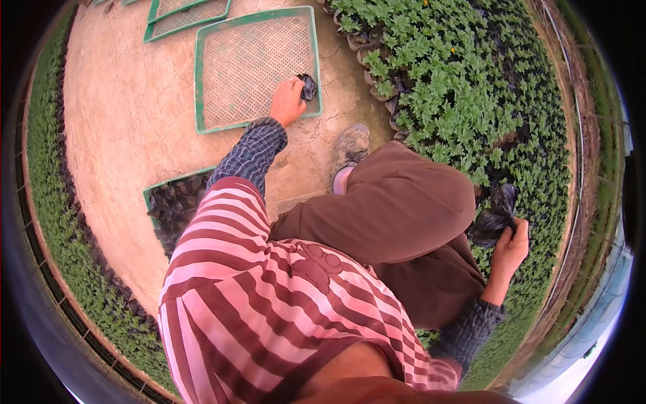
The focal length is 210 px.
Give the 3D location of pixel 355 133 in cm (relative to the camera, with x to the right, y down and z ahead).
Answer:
(10.4, -21.3, 61.4)

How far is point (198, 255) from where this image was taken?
0.150 meters

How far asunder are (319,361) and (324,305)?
0.068m

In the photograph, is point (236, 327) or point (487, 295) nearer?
point (236, 327)

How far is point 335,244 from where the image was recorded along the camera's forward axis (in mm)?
314

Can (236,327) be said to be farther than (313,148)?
No

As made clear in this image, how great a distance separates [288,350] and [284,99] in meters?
0.524

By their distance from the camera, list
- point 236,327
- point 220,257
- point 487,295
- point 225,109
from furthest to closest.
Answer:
point 225,109 > point 487,295 > point 220,257 > point 236,327

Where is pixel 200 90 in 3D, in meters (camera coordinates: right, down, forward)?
(-0.403, -0.374, 0.534)

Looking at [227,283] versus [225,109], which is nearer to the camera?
[227,283]

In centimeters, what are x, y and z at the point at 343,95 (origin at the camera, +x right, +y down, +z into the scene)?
(7.3, -34.8, 61.2)

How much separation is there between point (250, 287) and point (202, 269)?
0.042 meters

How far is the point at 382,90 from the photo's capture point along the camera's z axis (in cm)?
52.9

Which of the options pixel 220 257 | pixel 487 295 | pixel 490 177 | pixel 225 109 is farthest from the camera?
pixel 490 177

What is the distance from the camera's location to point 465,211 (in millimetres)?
228

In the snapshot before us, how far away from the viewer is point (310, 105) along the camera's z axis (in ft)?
1.972

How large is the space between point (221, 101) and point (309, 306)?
0.672 m

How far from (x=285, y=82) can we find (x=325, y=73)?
181 mm

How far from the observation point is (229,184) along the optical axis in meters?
0.278

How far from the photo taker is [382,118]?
63.7 centimetres

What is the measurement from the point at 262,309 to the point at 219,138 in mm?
645

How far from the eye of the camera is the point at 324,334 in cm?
16.6

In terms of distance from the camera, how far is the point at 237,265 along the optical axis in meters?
0.160
